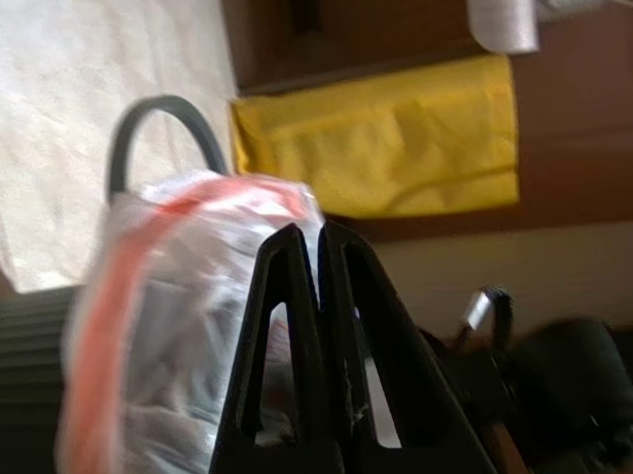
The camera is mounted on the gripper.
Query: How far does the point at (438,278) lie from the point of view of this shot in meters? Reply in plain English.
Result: 0.951 m from the camera.
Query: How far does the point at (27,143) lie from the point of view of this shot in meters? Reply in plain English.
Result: 0.521 m from the camera.
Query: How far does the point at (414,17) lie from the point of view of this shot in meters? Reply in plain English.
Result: 1.100 m from the camera.
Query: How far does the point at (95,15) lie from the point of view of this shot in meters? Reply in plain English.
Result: 0.618 m from the camera.
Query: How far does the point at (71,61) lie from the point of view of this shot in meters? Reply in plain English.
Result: 0.580 m from the camera.
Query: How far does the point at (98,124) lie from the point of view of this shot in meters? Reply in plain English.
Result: 0.610 m from the camera.
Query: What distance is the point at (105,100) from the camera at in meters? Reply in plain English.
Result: Depth: 0.623 m.
